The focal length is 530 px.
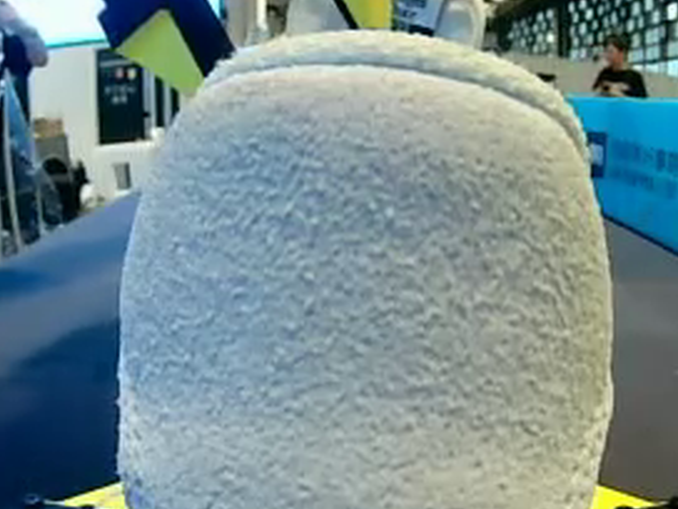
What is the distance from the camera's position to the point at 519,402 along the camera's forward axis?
0.051 m

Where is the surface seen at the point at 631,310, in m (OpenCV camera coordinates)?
(0.186, 0.034, 0.295)

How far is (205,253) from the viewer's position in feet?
0.183

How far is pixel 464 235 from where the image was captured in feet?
0.171

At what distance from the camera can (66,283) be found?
1.216 ft

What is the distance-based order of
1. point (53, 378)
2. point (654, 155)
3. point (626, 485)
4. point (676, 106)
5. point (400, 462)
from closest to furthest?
1. point (400, 462)
2. point (626, 485)
3. point (53, 378)
4. point (676, 106)
5. point (654, 155)

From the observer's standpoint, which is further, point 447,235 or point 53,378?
point 53,378

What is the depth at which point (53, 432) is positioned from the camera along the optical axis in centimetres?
18.6

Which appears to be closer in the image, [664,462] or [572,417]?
[572,417]

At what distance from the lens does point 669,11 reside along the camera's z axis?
5158 mm

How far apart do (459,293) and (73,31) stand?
201.4 centimetres

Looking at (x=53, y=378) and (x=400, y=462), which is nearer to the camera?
(x=400, y=462)

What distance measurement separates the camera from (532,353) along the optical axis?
52 mm

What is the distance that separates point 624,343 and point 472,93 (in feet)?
0.823

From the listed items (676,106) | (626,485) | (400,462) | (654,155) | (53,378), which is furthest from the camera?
(654,155)

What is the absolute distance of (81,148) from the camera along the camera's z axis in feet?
13.186

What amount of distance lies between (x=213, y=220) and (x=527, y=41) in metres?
7.405

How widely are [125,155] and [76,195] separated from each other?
0.835m

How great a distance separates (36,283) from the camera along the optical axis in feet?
1.222

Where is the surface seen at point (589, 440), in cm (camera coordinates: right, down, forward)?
(2.9, 2.2, 5.4)

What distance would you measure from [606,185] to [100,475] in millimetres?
575

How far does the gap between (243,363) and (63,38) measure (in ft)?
6.597

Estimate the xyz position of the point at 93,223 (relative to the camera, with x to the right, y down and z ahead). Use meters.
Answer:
(-0.289, -0.039, 0.570)
